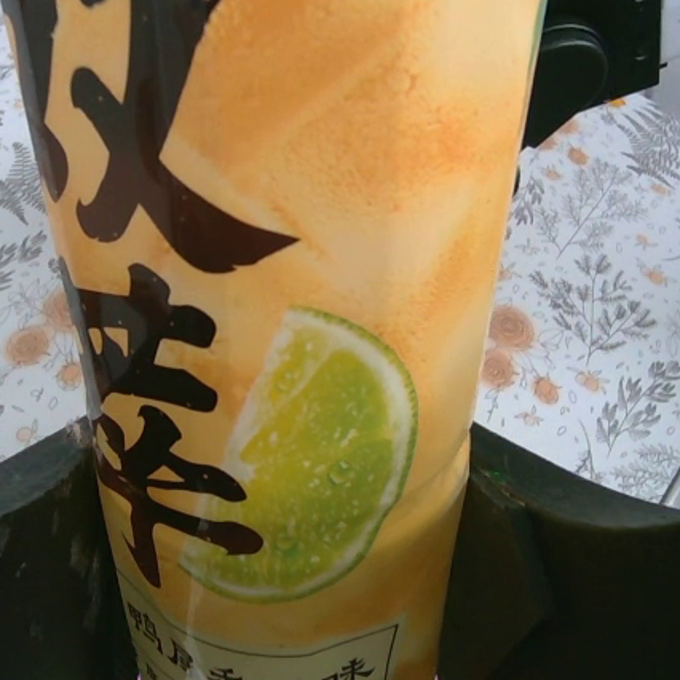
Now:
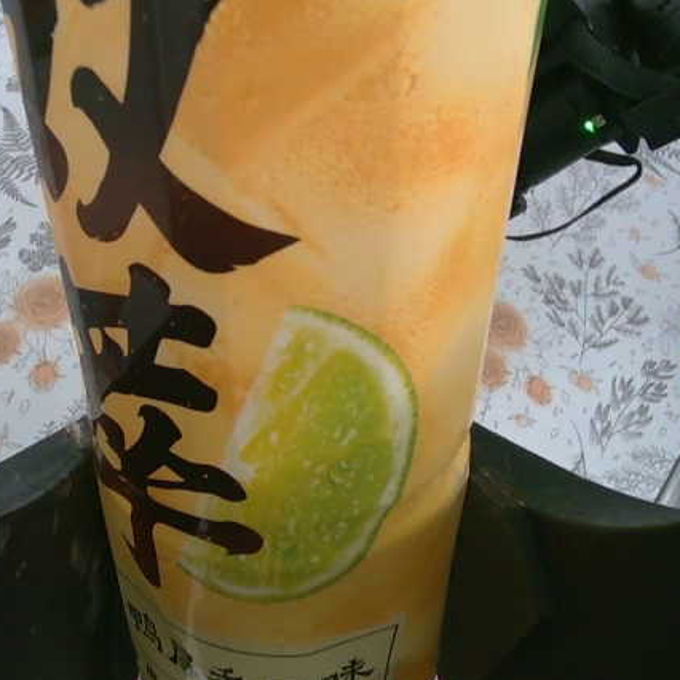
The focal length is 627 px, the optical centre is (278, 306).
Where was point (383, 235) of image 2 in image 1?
moved
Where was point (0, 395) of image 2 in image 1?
[31, 392]
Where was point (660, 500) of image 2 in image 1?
[667, 497]
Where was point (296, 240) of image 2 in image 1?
moved
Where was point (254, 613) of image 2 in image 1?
moved
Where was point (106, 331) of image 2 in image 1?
on the gripper
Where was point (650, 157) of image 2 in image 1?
[657, 167]
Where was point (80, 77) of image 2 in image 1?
on the gripper
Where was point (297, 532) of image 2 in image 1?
moved
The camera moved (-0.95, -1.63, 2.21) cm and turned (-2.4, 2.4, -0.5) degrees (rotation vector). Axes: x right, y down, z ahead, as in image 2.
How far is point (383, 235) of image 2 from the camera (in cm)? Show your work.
In image 1: it moved, so can't triangulate
Depth ≈ 5.8 cm
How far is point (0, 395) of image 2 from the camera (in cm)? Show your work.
In image 1: (31, 392)
Lens distortion: small
Corrected for the turn = (31, 392) rotated by (2.4, -2.4, 0.5) degrees = (1, 364)
Parallax in y = 364 − 395 = -31 px
Pixels from centre = 364 − 306 = 58 px
Depth = (focal length × move down − pixels from centre × move ahead) ÷ parallax = (627 × (-1.63) − 58 × 2.21) ÷ (-31) = (-1022.01 − 128.18) ÷ (-31) = -1150.19 ÷ (-31) = 37.1 cm
